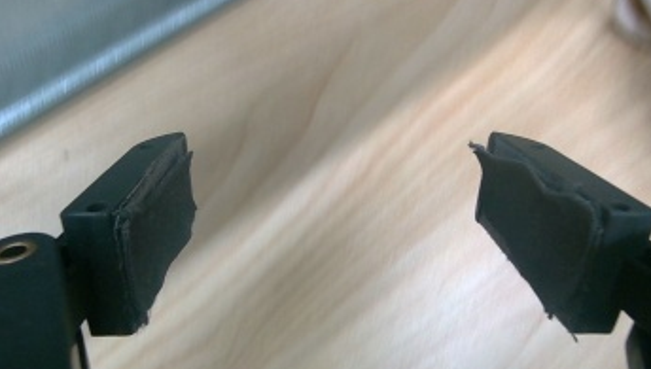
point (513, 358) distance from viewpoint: 0.156 m
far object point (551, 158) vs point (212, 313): point (212, 313)
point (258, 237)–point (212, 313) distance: 0.032 m
